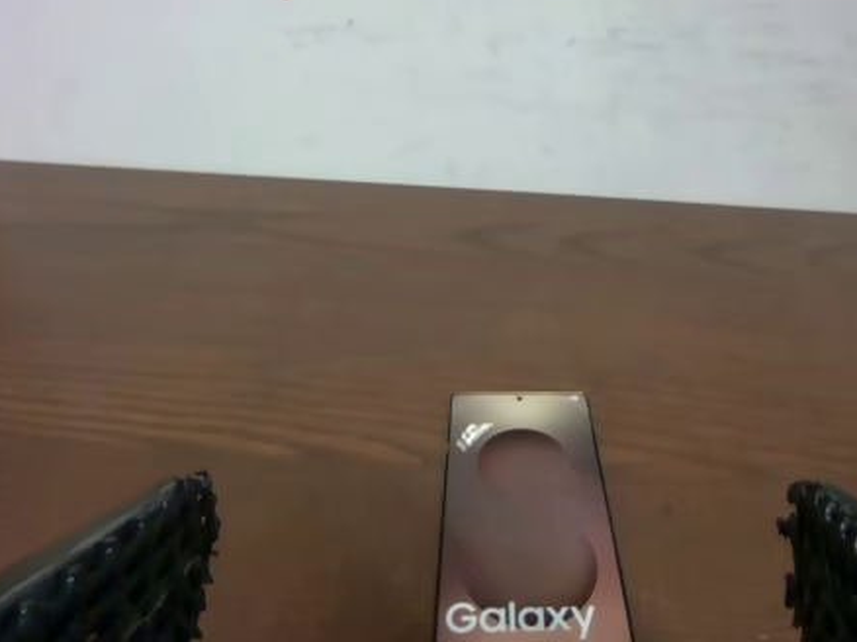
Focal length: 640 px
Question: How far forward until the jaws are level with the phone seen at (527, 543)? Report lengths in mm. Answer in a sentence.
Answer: Looking down the gripper's axis, the fingertips are behind the phone seen at (527, 543) by 128 mm.

